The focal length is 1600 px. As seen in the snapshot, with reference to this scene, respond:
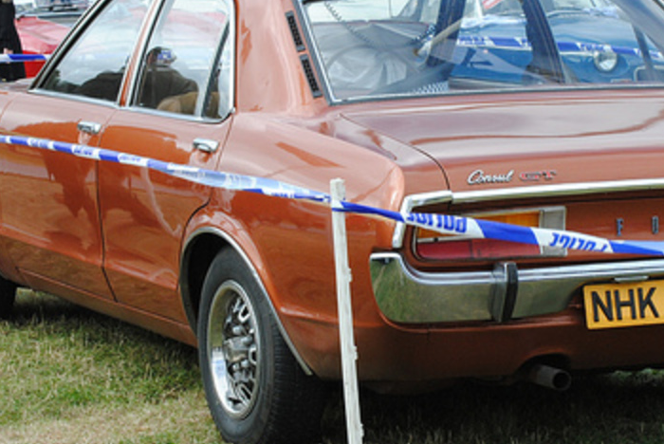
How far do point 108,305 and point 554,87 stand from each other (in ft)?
6.02

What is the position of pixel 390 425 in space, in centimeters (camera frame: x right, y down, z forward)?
(19, 65, 515)

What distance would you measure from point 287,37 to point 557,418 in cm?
151

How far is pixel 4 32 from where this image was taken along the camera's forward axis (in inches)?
484

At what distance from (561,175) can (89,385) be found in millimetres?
2294

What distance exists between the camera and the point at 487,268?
4164mm

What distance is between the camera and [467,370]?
14.2 ft

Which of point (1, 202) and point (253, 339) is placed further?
point (1, 202)

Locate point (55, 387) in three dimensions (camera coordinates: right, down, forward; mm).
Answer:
(-979, 587, 5786)

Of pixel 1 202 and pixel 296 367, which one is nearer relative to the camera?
pixel 296 367

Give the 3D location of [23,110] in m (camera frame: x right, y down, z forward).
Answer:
(-1.19, -0.43, 6.25)

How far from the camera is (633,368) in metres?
4.55

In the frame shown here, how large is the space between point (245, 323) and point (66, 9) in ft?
32.8

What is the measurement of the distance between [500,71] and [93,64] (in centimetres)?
173

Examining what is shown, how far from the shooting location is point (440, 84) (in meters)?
4.98

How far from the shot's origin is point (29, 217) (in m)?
6.12

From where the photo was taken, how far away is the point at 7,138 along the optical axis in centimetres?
612

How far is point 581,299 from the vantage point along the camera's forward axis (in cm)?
424

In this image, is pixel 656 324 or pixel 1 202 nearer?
pixel 656 324

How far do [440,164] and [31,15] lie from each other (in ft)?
34.7

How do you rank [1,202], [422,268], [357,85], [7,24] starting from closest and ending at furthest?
[422,268], [357,85], [1,202], [7,24]

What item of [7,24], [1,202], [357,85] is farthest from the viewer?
[7,24]

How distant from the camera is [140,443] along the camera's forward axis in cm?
502
